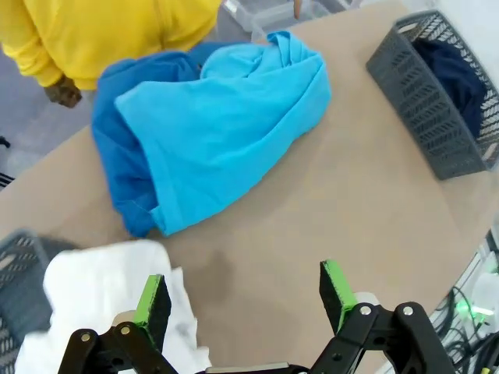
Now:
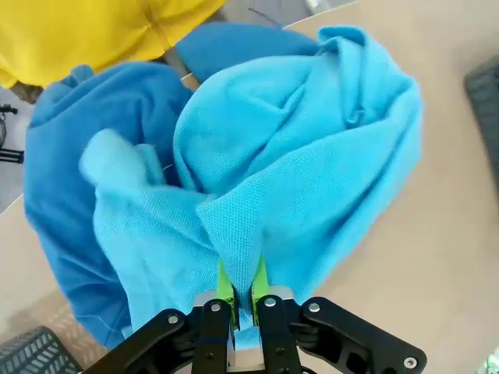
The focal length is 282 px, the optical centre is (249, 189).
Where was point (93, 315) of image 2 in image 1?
[129, 200]
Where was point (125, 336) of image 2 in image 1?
[152, 216]
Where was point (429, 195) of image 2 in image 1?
[349, 129]
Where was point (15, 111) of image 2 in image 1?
[8, 145]
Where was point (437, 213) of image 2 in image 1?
[358, 140]
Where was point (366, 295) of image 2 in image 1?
[320, 192]
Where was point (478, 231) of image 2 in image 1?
[397, 155]
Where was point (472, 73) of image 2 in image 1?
[369, 57]
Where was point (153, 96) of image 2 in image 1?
[183, 64]
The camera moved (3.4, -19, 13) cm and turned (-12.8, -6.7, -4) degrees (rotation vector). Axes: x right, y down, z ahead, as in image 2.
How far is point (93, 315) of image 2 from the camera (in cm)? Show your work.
Match in image 1: (129, 200)
Lens distortion: too large to triangulate
Depth by eye: about 21.7 cm
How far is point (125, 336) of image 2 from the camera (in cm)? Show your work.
Match in image 1: (152, 216)
Lens distortion: too large to triangulate
Depth by eye: about 21.9 cm
